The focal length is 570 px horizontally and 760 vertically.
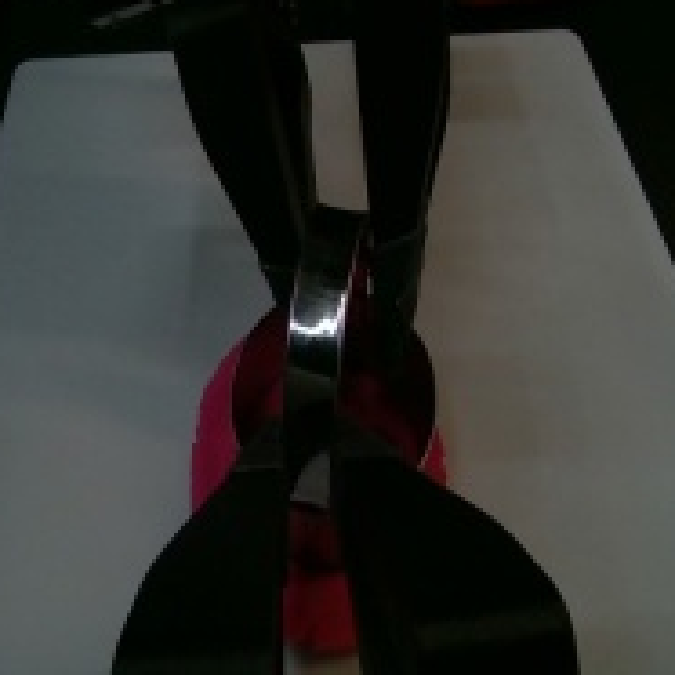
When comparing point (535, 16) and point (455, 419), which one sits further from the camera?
point (535, 16)

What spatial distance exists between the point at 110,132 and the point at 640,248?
20.7 centimetres

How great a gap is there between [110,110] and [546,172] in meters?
0.175

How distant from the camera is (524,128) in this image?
0.235m

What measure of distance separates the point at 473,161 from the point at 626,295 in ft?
0.219

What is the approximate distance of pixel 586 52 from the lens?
268mm

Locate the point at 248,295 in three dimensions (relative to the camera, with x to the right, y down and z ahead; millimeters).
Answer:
(-32, -11, 205)

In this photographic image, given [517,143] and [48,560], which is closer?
[48,560]

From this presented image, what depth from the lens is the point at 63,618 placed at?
15.6 cm

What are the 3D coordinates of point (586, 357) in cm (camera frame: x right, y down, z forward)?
(8.2, 0.5, 19.3)

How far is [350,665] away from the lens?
148 mm

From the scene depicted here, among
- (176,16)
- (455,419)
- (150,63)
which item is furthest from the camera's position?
(150,63)

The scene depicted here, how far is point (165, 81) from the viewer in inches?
9.54

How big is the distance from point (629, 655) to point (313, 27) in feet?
0.714

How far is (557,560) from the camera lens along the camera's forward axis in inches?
6.54

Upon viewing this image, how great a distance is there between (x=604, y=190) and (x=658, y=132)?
49 millimetres

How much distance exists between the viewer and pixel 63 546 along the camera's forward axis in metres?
0.165

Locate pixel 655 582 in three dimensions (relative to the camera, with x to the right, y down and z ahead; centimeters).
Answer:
(9.3, 5.4, 16.7)

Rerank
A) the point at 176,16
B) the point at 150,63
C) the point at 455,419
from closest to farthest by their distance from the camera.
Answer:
1. the point at 176,16
2. the point at 455,419
3. the point at 150,63

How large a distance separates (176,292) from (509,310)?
118 mm

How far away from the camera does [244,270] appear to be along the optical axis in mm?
210

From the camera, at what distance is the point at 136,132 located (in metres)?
0.230

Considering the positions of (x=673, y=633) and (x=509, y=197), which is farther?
(x=509, y=197)
